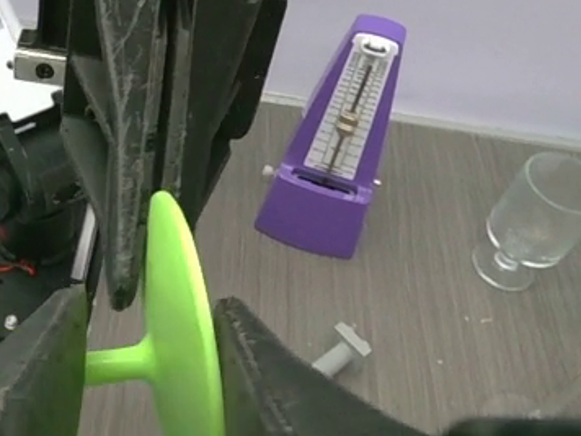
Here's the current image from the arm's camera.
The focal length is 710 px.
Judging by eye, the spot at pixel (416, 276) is 0.659 m from the camera.
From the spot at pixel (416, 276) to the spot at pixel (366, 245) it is 0.052 m.
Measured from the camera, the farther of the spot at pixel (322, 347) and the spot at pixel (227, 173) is the spot at pixel (227, 173).
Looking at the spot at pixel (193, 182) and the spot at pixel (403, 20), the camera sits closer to the spot at pixel (193, 182).
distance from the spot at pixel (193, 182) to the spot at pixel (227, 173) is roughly 0.529 m
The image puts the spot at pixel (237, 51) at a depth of 0.171 m.
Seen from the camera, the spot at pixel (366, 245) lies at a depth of 0.671 m.
